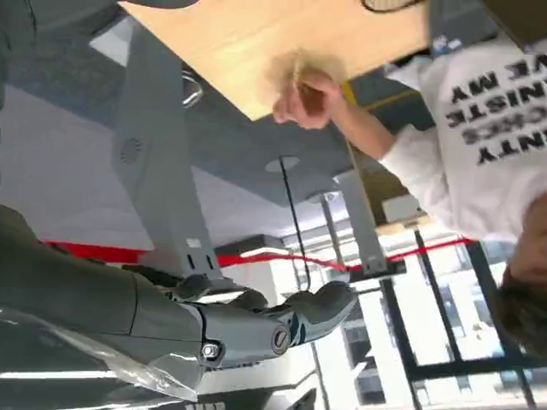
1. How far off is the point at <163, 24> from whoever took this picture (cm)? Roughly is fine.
46 cm
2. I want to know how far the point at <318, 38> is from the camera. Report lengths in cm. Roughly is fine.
56 cm
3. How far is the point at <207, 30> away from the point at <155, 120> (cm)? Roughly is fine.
82 cm
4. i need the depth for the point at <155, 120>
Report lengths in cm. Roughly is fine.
124 cm
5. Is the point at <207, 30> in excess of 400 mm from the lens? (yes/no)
yes
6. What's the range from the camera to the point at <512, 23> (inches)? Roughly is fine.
11 in
